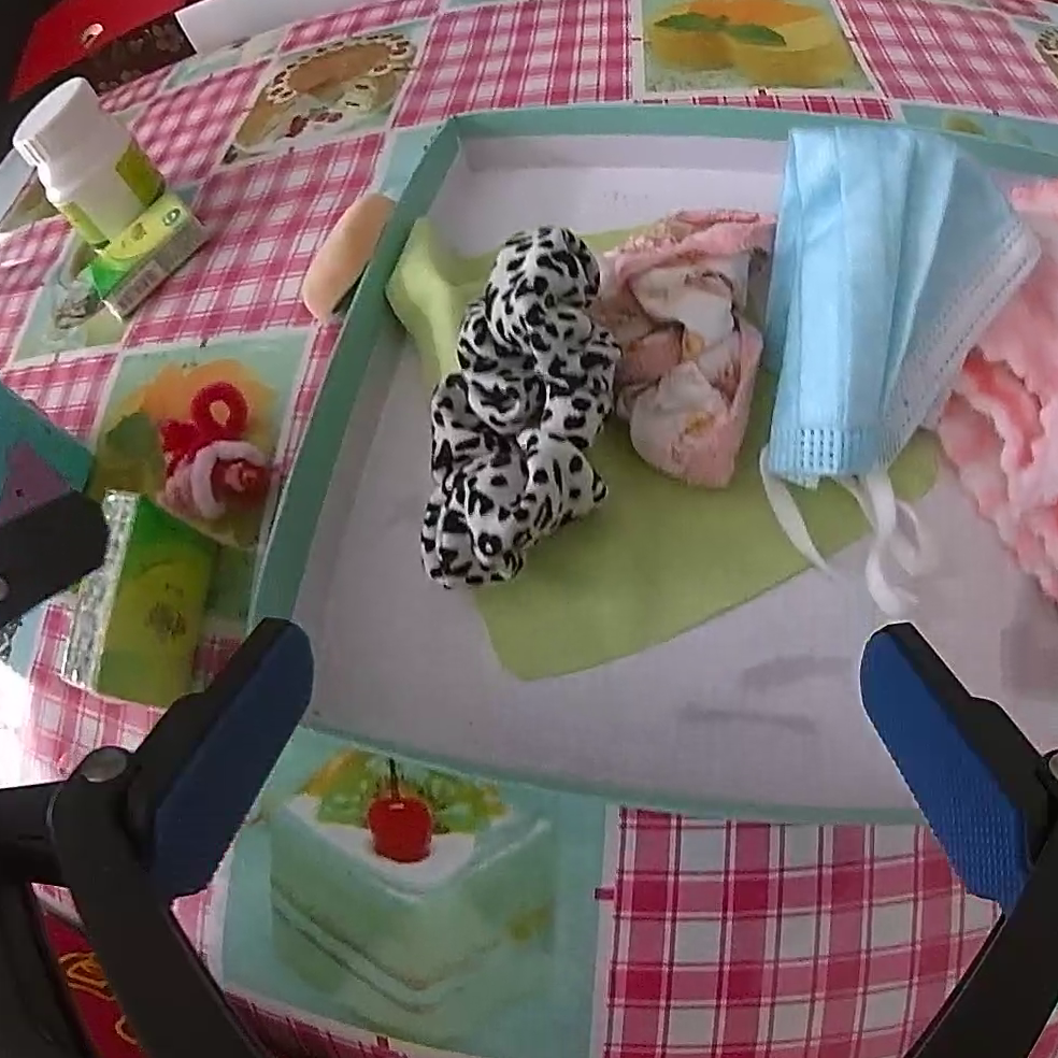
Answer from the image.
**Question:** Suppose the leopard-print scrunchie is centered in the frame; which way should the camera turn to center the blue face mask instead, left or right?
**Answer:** right

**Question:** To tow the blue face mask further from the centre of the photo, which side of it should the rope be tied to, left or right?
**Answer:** right

